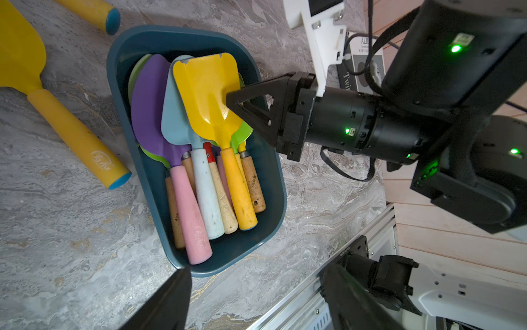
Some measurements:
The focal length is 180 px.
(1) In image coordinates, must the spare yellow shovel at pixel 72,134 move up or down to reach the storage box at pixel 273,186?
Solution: down
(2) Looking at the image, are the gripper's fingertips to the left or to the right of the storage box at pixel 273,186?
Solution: left
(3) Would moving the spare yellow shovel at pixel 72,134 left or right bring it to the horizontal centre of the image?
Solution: right
